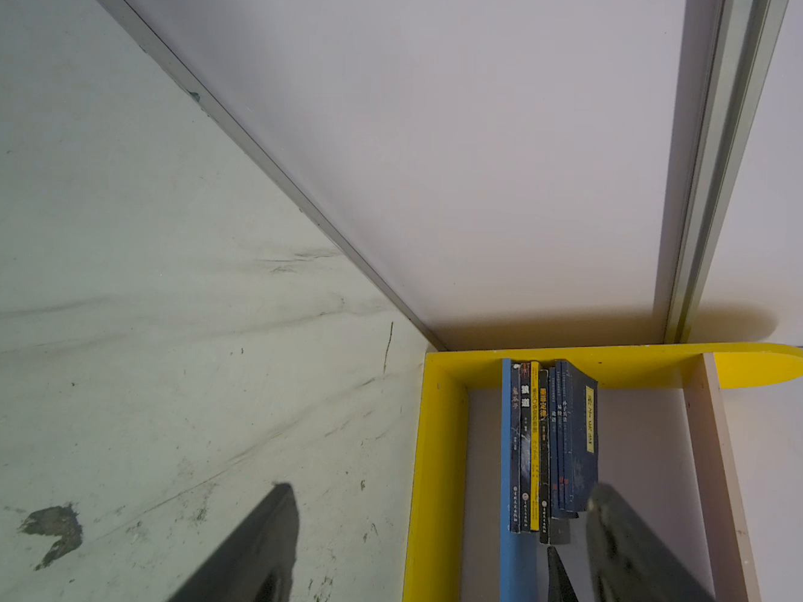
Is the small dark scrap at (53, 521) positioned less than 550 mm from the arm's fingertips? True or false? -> True
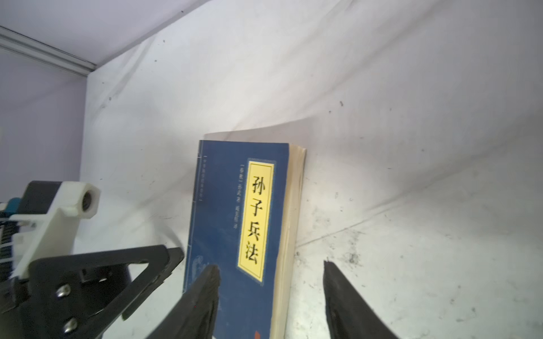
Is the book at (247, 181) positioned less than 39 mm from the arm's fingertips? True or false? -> False
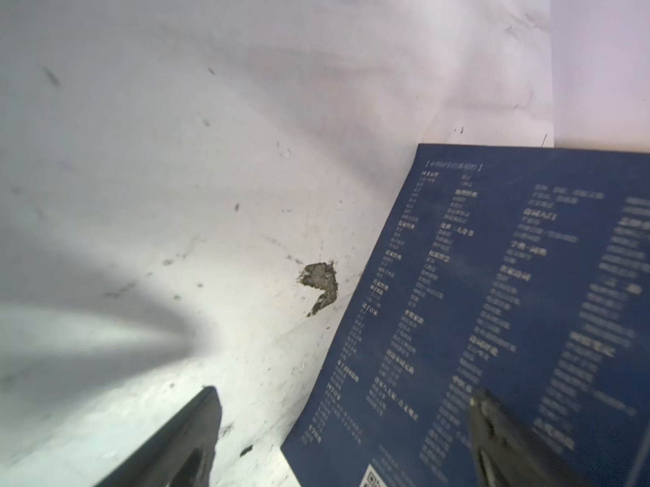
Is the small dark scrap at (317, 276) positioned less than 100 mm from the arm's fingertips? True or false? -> True
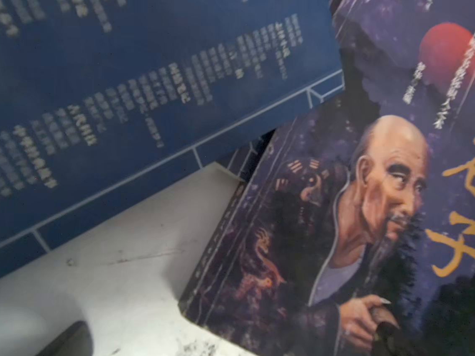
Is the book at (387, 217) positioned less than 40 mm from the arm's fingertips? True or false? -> False
